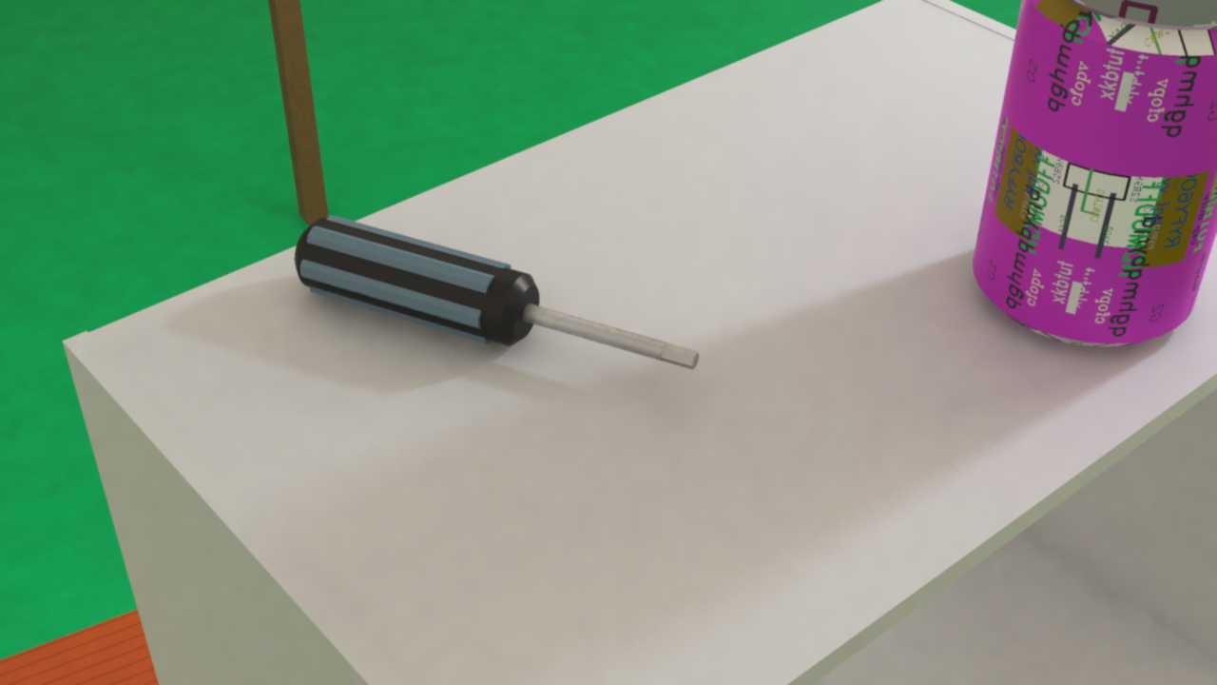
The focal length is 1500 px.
> The screwdriver located at (446, 289) — depth?
455 mm
> Of pixel (785, 516) and pixel (328, 310), which lies nearer to the camera?
pixel (785, 516)
> does pixel (780, 127) sit further than 1000 mm away from the lens
Write 1 for yes and 0 for no.
0
> Estimate how far from the lens pixel (82, 264) is.
2827 mm
> How far apart are the screwdriver located at (446, 289) and pixel (82, 264) in real space, point to point?
2555 mm
> What's the camera depth reading for pixel (1043, 264)?
450 mm
> How far off is pixel (293, 499) from whoever took this picture?
412 mm
